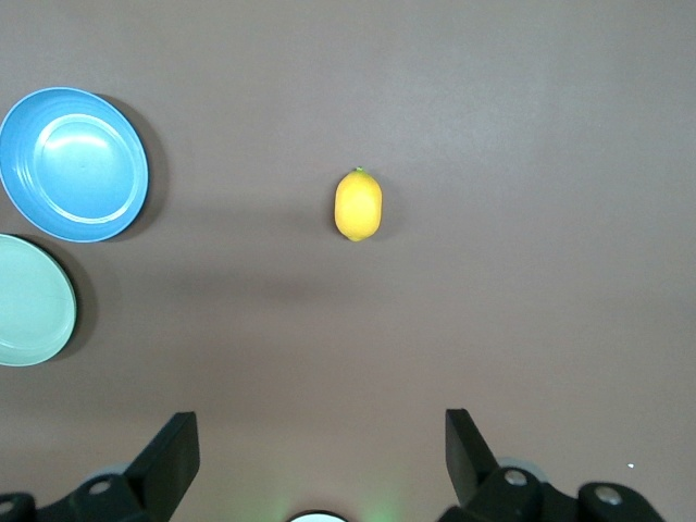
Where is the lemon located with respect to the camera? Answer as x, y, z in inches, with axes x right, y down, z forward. 0.4, -3.3, 20.0
